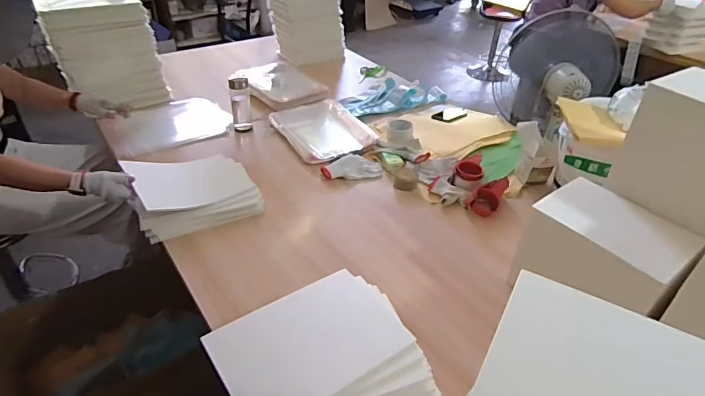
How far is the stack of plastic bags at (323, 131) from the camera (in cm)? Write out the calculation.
Edge pixels: (269, 115), (378, 138)
Real span ≈ 35.6 cm
Span in pixels = sqrt((378 - 269)^2 + (138 - 115)^2) = 111 px
Focal length ≈ 440 px
Distance from the camera = focal length * real span / span in pixels = 440 * 35.6 / 111 = 141.1 cm
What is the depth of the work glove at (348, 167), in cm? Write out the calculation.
Edge pixels: (320, 168), (382, 168)
Real span ≈ 18.1 cm
Span in pixels = 382 - 320 = 62 px
Distance from the camera = focal length * real span / span in pixels = 440 * 18.1 / 62 = 128.5 cm
